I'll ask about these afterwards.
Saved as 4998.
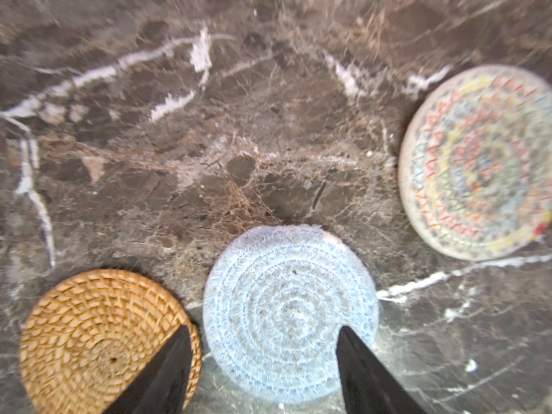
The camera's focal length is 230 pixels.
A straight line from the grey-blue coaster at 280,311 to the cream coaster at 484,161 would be 14.7cm long.
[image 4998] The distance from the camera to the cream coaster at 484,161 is 14.5cm.
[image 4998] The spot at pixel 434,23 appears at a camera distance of 14.1cm.
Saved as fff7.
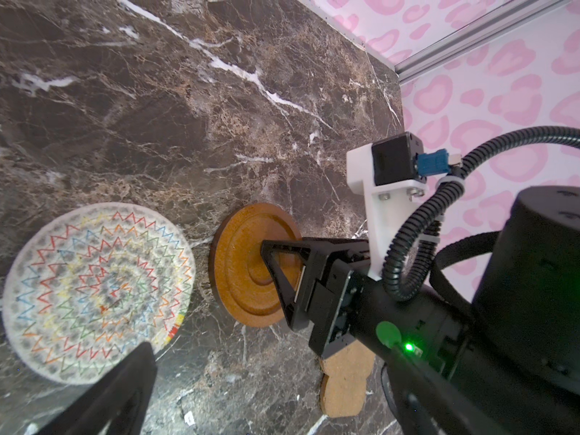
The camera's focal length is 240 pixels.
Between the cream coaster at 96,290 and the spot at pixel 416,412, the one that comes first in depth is the spot at pixel 416,412.
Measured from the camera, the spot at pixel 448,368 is 13.3cm away.
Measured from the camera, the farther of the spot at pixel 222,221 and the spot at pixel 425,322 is the spot at pixel 222,221.
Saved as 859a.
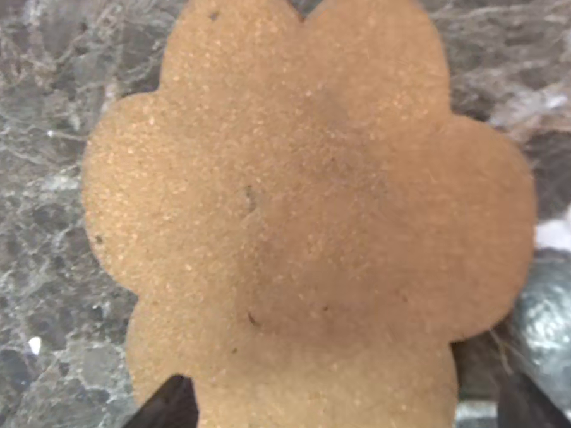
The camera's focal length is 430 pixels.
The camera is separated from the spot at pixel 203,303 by 12.4cm.
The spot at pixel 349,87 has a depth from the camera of 10.0cm.
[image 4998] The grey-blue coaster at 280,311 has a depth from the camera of 14.0cm.
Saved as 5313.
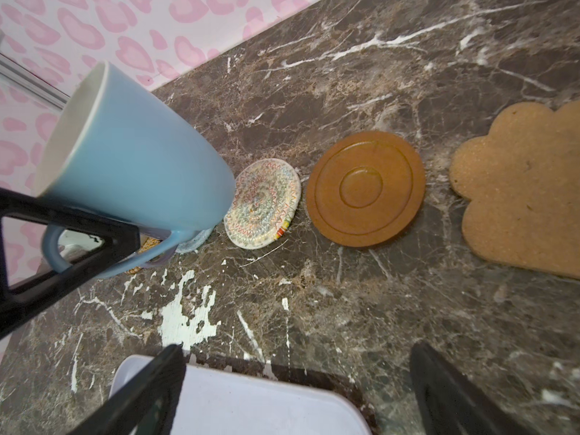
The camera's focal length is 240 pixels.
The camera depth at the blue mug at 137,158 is 13.4cm.
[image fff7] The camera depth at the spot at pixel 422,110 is 56.4cm.
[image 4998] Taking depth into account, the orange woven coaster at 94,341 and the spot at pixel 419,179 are 21.2cm apart.
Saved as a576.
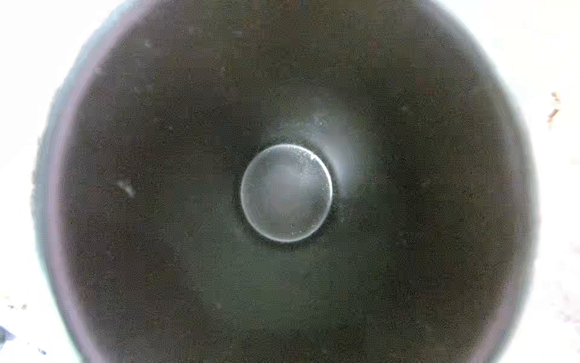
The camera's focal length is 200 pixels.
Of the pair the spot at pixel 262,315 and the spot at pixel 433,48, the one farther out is the spot at pixel 262,315.
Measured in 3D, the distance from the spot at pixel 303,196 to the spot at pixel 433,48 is 9.4cm.
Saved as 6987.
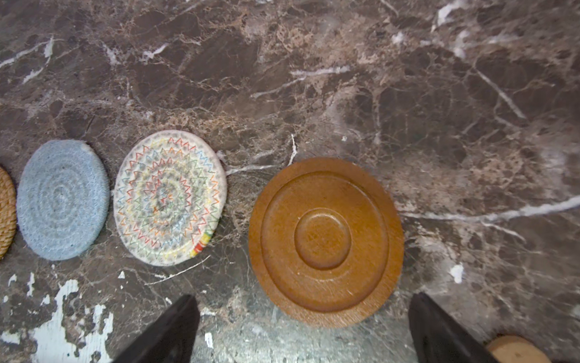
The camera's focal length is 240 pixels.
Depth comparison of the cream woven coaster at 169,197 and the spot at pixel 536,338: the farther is the cream woven coaster at 169,197.
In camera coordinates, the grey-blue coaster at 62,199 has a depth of 23.8cm.
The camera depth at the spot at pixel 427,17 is 17.0cm.
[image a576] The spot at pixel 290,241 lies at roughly 12.9cm from the camera.
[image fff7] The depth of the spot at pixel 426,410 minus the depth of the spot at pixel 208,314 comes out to -12.2cm.
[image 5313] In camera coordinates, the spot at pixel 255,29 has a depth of 42.8cm.
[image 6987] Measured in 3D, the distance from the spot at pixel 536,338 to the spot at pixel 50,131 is 43.1cm.
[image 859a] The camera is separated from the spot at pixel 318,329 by 11.6cm.
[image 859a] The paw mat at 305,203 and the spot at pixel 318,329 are 3.1cm apart.
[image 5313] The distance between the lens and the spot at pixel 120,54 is 52.3cm.
